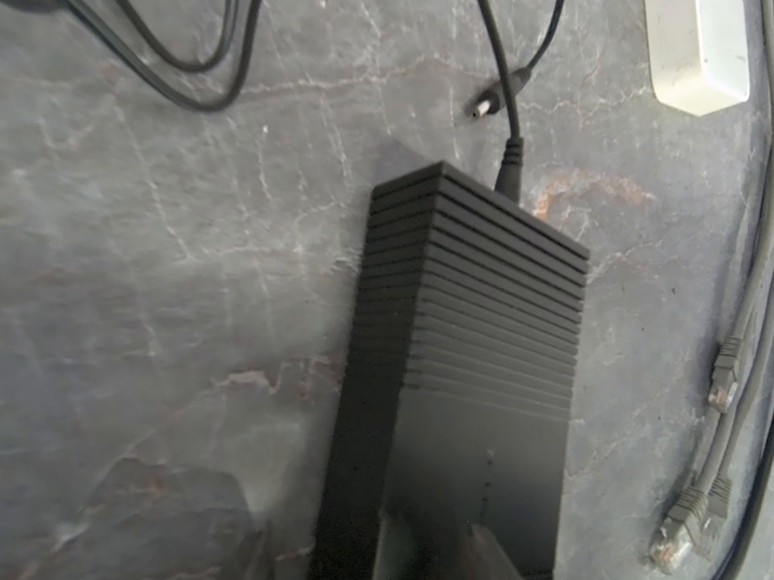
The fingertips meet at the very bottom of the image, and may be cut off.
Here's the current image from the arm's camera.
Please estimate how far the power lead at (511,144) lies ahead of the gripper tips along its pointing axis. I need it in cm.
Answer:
8.2
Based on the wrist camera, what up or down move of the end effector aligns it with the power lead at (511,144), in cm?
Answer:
up 6.8
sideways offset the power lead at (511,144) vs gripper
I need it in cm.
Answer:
right 4.9
